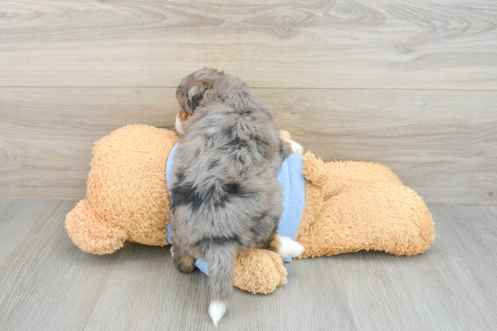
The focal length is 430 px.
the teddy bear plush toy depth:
740 millimeters
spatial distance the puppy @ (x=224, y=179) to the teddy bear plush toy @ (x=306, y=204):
181 millimeters
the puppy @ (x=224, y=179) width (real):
158 millimeters
